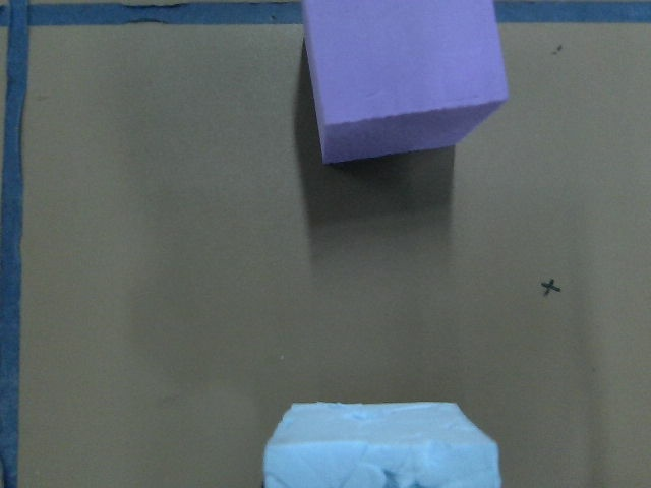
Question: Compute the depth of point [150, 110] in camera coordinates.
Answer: approx. 20.7 centimeters

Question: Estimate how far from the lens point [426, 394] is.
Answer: approx. 20.4 centimeters

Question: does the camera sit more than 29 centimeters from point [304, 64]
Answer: no

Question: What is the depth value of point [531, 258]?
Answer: approx. 20.8 centimeters

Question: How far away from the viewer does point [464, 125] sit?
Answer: approx. 17.4 centimeters

